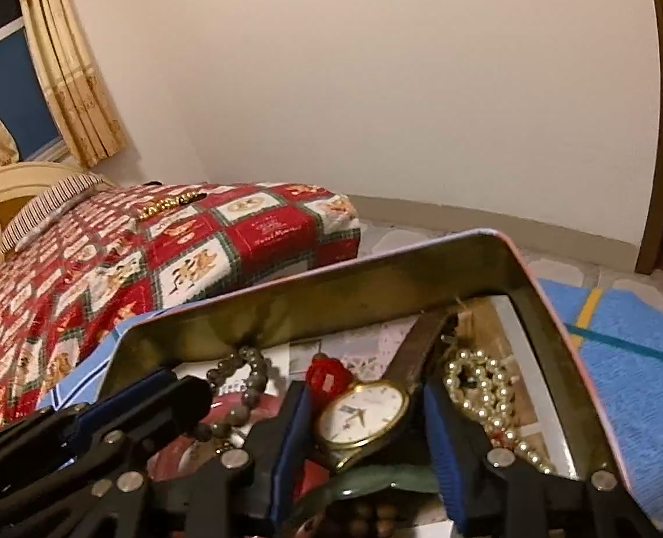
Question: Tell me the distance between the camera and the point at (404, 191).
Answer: roughly 1.355 metres

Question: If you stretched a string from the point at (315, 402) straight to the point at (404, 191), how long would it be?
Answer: roughly 1.321 metres

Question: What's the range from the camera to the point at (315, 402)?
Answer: roughly 0.115 metres

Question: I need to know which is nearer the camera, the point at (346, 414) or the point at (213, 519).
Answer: the point at (213, 519)

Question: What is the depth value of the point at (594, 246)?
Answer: roughly 0.945 metres

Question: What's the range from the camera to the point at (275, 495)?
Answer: roughly 0.066 metres

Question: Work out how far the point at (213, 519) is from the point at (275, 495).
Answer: roughly 0.017 metres

